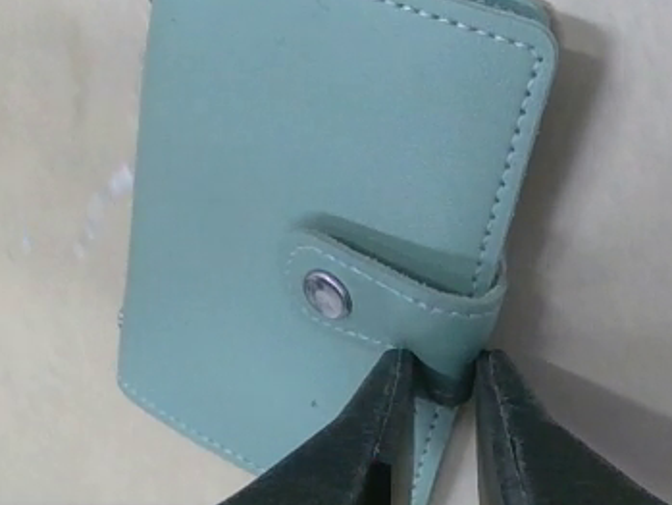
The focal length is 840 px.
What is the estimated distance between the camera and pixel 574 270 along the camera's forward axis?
139 mm

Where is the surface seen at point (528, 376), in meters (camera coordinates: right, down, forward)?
(0.035, 0.023, 0.149)

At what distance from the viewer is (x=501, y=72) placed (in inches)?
4.88

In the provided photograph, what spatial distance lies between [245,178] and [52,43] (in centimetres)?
7.1

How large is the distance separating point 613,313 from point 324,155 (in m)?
0.056

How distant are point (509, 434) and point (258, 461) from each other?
9.0cm

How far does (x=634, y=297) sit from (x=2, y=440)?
19.1 cm

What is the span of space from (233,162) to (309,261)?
2.3 cm

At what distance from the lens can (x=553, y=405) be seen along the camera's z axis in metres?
0.147

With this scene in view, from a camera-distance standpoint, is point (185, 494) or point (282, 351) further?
point (185, 494)

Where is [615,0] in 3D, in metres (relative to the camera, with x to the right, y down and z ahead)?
(0.043, -0.039, 0.125)

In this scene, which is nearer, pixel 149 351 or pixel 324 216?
pixel 324 216

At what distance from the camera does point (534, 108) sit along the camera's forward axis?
12.3 centimetres

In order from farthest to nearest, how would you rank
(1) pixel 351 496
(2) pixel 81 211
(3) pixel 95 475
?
(3) pixel 95 475
(2) pixel 81 211
(1) pixel 351 496

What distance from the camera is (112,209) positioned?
7.92 inches

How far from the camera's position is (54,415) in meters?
0.234

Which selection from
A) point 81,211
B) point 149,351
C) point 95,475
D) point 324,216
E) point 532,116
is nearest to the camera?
point 532,116

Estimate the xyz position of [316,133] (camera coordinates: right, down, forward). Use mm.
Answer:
(-3, -20, 145)

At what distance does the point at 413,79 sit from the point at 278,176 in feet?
0.107

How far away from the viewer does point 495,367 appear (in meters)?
0.129

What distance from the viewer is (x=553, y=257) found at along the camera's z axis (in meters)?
0.141

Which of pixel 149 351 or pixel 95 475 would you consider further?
pixel 95 475

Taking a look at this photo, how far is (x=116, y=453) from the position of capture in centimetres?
22.4
